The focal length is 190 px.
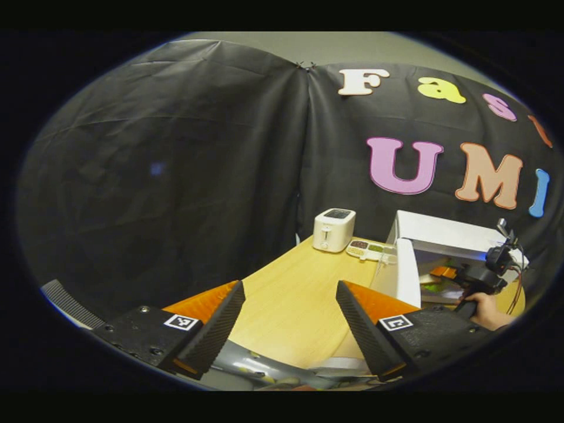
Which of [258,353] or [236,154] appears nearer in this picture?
[258,353]

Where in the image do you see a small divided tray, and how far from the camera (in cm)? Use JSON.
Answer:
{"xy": [368, 249], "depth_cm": 71.1}

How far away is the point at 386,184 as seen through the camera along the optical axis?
709mm

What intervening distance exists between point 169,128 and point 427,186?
0.967 meters

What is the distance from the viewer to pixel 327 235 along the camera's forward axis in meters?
0.675

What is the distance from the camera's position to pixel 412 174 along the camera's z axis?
0.631 metres

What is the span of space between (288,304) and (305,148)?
79.2 centimetres

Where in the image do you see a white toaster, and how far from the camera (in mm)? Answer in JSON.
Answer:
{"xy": [333, 230], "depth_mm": 661}

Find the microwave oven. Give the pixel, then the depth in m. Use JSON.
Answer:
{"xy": [444, 235], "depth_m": 0.314}

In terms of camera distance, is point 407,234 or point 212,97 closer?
point 407,234

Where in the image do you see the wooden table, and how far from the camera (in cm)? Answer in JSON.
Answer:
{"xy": [291, 294], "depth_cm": 44.2}

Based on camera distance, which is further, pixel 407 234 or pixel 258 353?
pixel 407 234

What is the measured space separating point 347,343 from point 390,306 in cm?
30.5

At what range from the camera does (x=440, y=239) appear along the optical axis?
11.58 inches

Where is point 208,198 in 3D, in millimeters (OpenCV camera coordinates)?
(-256, -52, 613)

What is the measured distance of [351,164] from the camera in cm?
80.1

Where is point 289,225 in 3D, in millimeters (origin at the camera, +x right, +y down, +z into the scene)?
(38, 82, 979)

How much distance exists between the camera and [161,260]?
1.688 ft

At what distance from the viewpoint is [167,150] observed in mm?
463

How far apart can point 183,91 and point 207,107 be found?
11.5 cm

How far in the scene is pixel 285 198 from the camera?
0.906m
